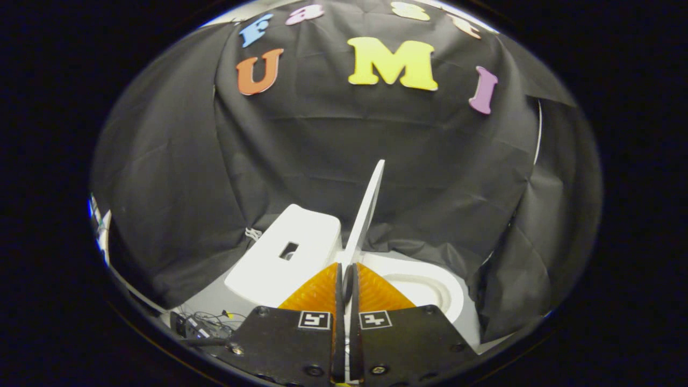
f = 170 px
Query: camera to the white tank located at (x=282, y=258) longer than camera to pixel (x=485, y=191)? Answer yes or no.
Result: No.
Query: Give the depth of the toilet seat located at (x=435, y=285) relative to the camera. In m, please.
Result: 0.474
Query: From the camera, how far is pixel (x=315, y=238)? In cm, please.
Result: 45.8
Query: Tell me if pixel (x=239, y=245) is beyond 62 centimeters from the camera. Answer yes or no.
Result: Yes.
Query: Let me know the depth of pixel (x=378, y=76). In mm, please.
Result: 600
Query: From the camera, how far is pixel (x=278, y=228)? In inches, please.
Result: 18.6
